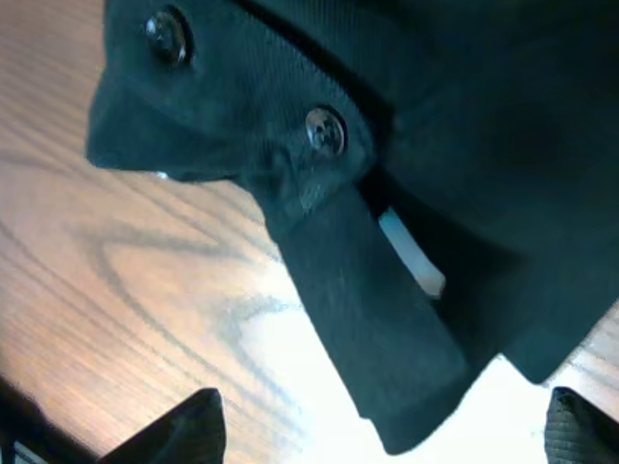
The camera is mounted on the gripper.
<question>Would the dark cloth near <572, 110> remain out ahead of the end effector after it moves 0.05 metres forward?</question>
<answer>Yes</answer>
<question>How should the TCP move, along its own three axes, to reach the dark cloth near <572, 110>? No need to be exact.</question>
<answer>The hand-frame displacement from the fingertips to the dark cloth near <572, 110> is 0.06 metres to the right, 0.05 metres up and 0.08 metres forward.</answer>
